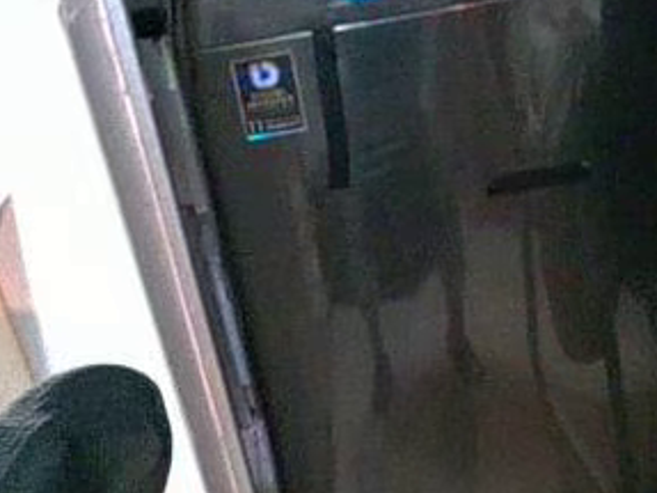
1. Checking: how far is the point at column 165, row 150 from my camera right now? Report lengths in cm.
Close to 73.9 centimeters.
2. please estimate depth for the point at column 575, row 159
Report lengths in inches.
Maybe 29.6 inches.
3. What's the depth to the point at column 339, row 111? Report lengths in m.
Estimated at 0.708 meters.
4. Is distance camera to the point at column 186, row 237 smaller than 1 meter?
Yes
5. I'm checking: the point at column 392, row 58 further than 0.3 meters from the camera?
Yes
